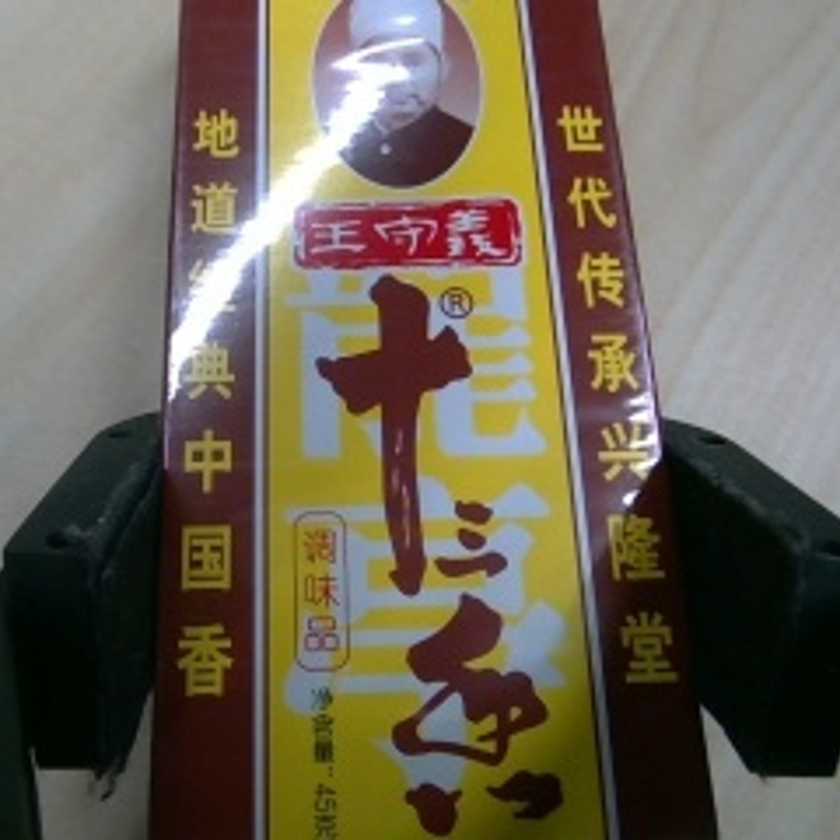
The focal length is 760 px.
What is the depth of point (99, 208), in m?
0.12
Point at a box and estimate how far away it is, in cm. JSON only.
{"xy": [425, 680], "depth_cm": 7.2}
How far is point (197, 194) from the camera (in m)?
0.09
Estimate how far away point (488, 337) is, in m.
0.08
